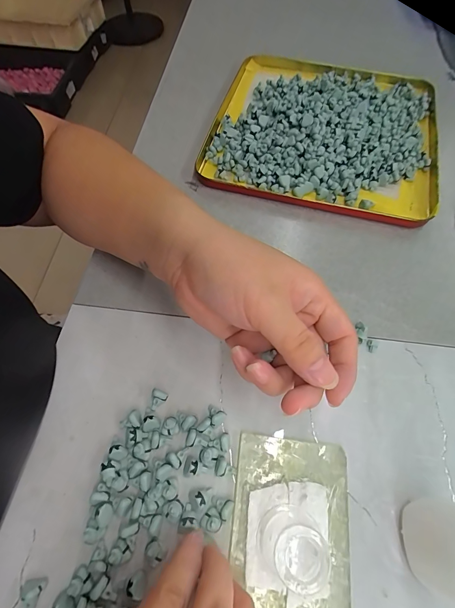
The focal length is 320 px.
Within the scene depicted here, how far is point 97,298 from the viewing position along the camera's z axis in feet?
0.882

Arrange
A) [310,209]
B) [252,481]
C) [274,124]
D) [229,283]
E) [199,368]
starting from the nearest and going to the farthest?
[229,283] → [252,481] → [199,368] → [310,209] → [274,124]

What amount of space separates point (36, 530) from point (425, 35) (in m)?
0.715

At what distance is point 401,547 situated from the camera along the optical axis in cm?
18.8

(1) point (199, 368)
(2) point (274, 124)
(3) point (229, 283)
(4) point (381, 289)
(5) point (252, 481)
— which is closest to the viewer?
(3) point (229, 283)

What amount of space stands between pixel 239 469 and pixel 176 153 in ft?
1.305

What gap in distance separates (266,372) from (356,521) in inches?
4.46

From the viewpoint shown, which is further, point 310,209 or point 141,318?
point 310,209

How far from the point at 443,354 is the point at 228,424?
176mm

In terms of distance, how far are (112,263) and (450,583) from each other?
298 millimetres

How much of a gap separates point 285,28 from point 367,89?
0.496 feet

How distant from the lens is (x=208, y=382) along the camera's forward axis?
0.236 metres

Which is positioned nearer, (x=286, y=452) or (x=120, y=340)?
(x=286, y=452)

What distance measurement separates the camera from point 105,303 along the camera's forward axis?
0.267 meters

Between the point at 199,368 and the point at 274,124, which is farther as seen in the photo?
the point at 274,124

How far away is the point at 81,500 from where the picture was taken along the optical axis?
200 millimetres

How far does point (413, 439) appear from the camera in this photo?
216 millimetres

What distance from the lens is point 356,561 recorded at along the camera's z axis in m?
0.185

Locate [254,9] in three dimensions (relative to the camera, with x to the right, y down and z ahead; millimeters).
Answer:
(50, -534, 575)

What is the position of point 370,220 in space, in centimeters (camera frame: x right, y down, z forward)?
(13.7, -8.0, 30.4)

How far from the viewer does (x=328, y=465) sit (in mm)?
207

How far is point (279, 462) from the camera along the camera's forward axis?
0.678 feet

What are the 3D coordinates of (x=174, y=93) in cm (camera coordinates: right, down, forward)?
(-6.9, -27.0, 40.7)
